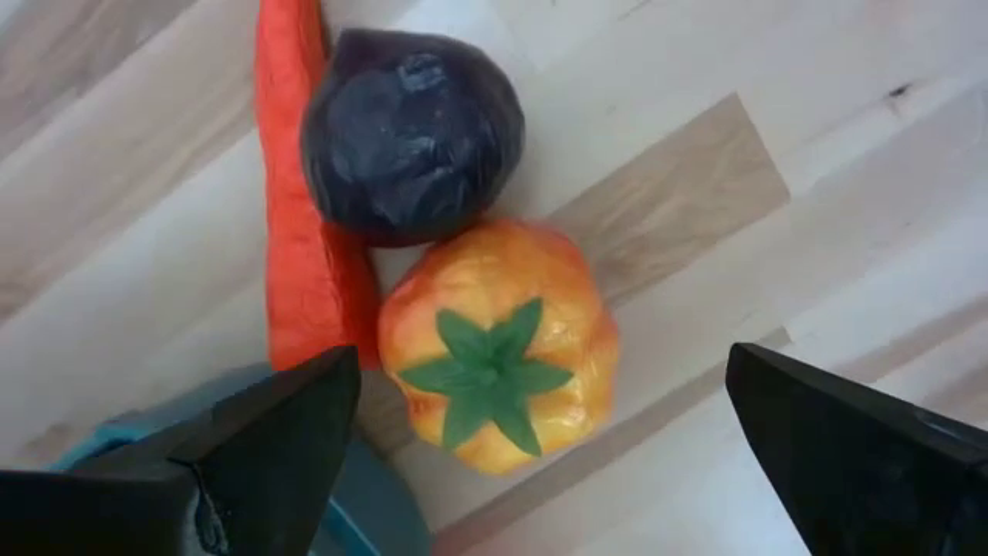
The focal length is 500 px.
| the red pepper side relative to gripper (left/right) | Left. |
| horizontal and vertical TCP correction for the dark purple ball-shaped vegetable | Left: 0.032 m, up: 0.050 m. |
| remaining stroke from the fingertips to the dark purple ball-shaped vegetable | 0.034 m. |
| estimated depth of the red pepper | 0.166 m. |
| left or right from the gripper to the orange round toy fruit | Left. |
